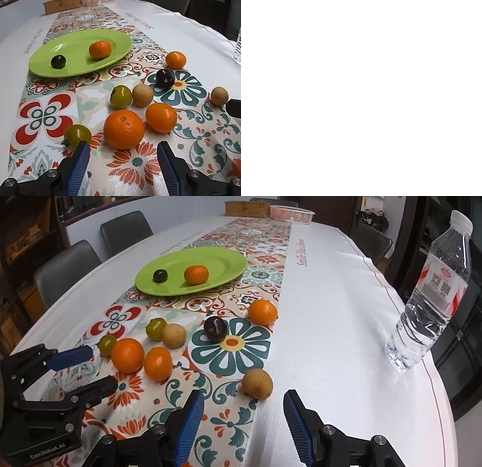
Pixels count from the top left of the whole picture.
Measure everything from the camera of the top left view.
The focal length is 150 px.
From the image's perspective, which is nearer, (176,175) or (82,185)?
(176,175)

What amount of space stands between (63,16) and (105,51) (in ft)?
2.101

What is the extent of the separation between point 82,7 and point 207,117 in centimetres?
105.1

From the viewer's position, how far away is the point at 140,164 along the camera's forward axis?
0.136 m

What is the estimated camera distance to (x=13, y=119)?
0.184 metres

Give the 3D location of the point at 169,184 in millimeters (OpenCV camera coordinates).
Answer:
(31, 54, 82)

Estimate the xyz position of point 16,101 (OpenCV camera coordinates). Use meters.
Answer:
(-0.173, 0.004, 0.213)

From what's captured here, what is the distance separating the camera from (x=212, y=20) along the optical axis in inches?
74.59

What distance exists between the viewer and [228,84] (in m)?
0.223

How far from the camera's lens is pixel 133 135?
0.132m

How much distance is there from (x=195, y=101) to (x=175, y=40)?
22.3 centimetres

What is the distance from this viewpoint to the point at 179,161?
87mm

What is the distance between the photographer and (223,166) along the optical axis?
12.3 cm

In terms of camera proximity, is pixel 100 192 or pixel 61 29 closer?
pixel 100 192

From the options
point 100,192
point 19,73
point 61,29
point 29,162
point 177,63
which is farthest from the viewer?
point 61,29

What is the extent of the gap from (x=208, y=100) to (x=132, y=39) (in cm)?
24.5

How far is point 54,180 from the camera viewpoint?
0.223ft

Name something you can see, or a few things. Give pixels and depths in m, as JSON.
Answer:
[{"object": "smaller orange", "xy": [161, 117], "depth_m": 0.146}, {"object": "green tomato", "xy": [121, 97], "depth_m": 0.177}, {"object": "green plate", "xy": [74, 45], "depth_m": 0.339}, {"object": "small dark fruit", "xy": [58, 61], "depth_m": 0.252}, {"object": "tan fruit", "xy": [142, 95], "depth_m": 0.179}]
